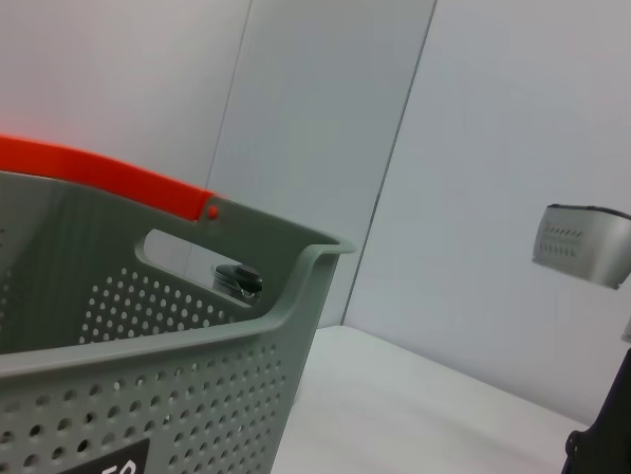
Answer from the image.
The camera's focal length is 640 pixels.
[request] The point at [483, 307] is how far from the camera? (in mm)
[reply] 893 mm.
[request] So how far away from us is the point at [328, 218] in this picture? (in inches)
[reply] 33.6 in.
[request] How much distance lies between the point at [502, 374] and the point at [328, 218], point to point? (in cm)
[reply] 31.7 cm.
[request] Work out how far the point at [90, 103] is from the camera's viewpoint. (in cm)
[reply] 49.1 cm.
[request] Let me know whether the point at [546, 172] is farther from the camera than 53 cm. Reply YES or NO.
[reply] YES.
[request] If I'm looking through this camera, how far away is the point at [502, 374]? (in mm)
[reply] 881 mm.
